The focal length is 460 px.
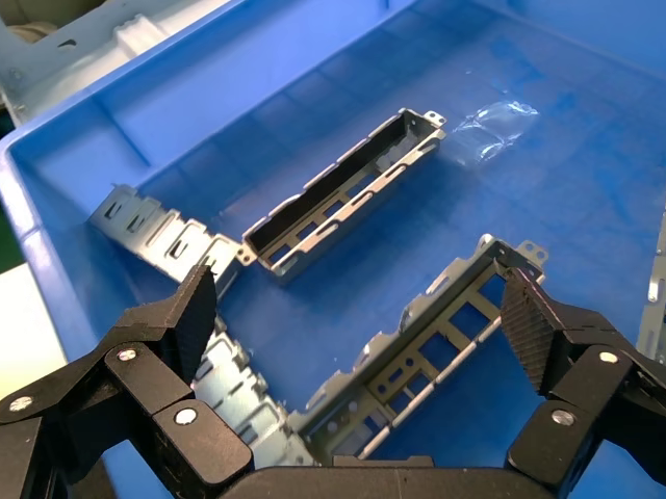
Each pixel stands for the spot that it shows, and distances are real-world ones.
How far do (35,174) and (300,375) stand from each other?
0.198 m

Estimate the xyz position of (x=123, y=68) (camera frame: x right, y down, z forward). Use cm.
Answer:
(-12.9, -11.1, 27.8)

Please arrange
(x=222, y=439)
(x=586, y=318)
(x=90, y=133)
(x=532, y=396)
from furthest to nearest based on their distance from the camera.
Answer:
1. (x=90, y=133)
2. (x=532, y=396)
3. (x=586, y=318)
4. (x=222, y=439)

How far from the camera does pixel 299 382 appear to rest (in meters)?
0.234

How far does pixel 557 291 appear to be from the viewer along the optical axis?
233 mm

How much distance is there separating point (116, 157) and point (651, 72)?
0.357 m

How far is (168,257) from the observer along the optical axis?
0.272 m

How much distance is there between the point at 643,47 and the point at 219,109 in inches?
11.32

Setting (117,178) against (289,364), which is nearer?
(289,364)

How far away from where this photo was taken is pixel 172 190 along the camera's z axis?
0.320m

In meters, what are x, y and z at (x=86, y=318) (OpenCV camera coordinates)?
(-0.104, 0.029, 0.191)

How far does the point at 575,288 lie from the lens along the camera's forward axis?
23.2 cm

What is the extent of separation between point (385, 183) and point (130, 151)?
0.174m

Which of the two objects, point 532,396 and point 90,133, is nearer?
point 532,396

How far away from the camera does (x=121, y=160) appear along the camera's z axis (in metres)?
0.304

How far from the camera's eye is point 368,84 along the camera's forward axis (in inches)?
13.42

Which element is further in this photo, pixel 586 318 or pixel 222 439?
pixel 586 318

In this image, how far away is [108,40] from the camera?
450 millimetres

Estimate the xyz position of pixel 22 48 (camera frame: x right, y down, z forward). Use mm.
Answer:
(-274, -178, 400)

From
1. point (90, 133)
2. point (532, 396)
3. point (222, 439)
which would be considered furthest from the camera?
point (90, 133)

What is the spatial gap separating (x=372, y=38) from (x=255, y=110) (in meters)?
0.112

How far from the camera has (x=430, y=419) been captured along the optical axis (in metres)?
0.210

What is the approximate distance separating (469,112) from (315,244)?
0.487 ft
